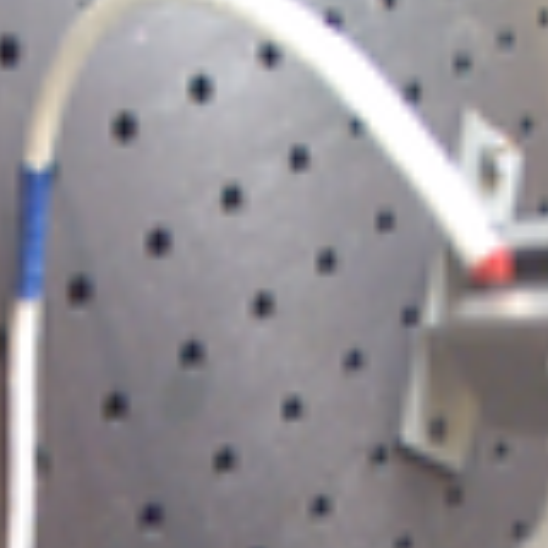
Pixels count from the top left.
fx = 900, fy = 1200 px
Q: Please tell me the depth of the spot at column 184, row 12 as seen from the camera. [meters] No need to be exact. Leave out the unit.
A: 0.25
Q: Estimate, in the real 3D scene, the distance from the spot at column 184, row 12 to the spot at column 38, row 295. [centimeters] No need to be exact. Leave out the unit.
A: 7
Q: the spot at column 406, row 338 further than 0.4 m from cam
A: nope
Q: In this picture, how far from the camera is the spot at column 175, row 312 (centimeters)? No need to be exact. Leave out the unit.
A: 24
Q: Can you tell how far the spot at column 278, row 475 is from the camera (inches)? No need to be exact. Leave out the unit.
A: 10
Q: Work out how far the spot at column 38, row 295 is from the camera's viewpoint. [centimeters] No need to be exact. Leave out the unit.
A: 21
